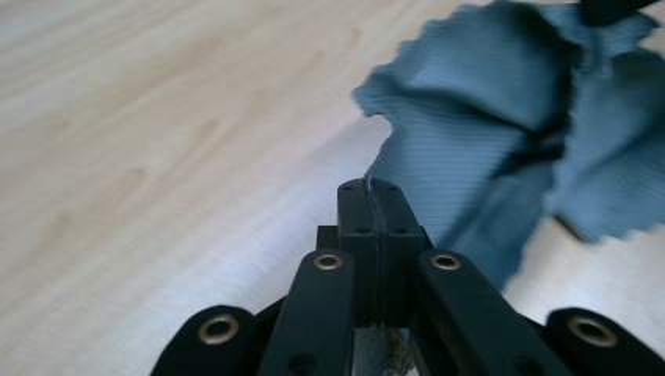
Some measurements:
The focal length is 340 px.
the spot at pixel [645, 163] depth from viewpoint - 157 mm.
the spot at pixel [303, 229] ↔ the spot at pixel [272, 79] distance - 107 mm.
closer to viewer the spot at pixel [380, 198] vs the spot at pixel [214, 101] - The spot at pixel [380, 198].
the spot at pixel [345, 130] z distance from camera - 198 mm.
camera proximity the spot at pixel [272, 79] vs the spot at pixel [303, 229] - The spot at pixel [303, 229].
